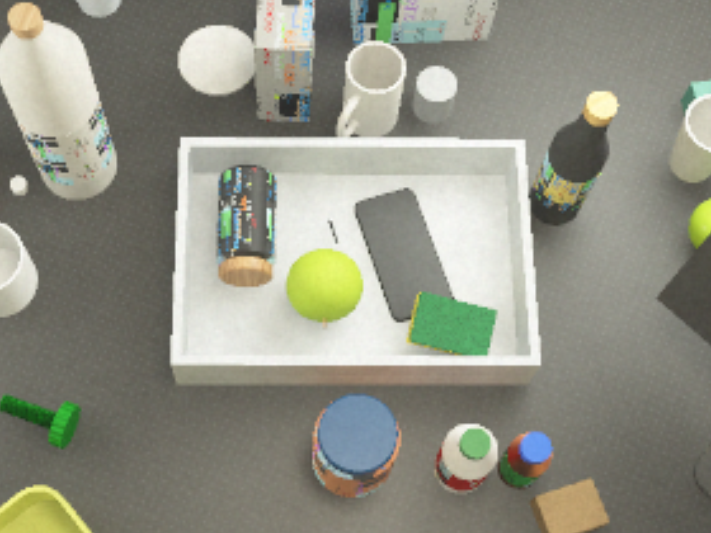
At what distance from the camera does the surface at <656, 381> appear in cm? Round it.
=> 133cm
I'd like the distance from the camera to the surface at <417, 79>. [cm] Round it.
=> 140cm
What's the depth to the surface at <270, 227> in cm? Round it.
=> 132cm
Give me the depth of the surface at <125, 21>. [cm] Round it.
=> 147cm
At what distance from the camera does the surface at <694, 178> appear in cm? Round it.
=> 141cm
At what distance from the camera does the surface at <552, 153> appear in cm? Round it.
=> 128cm
How far off is the surface at <463, 354> from whoever took this picture in cm? Round it.
=> 130cm
